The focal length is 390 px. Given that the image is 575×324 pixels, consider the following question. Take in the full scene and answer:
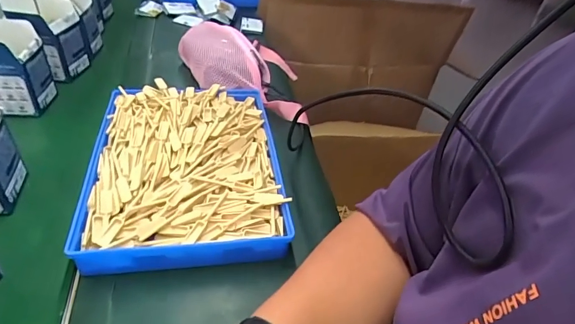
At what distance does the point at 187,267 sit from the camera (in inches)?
16.75

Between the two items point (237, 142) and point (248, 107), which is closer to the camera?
point (237, 142)

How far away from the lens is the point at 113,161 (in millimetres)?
496

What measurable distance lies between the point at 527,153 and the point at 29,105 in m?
0.670

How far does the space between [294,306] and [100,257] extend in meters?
0.203

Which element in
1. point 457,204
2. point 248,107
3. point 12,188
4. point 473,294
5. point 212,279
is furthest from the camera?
point 248,107

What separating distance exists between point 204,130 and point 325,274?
11.46 inches

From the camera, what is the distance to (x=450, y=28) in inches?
43.61

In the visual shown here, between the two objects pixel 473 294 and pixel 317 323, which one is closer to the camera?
pixel 473 294

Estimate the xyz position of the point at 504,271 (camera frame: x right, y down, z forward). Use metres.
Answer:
(0.126, 0.064, 0.227)

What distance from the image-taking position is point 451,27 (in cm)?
110.1

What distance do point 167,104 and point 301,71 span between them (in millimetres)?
568

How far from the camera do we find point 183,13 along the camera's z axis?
0.946 metres

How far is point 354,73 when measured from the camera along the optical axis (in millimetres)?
1158

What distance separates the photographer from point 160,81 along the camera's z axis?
24.29 inches

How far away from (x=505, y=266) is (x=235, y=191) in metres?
0.315

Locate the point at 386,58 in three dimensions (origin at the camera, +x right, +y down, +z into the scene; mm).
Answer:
(288, -303, 1139)

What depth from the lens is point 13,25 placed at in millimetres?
599

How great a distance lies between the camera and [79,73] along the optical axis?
73.0 cm

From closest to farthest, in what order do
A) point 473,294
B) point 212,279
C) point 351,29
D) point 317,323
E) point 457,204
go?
point 473,294 < point 457,204 < point 317,323 < point 212,279 < point 351,29

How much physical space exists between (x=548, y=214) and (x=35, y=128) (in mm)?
710

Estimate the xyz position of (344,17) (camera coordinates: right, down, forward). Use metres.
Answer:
(0.150, -0.384, 1.039)

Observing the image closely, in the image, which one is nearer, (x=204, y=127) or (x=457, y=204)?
(x=457, y=204)
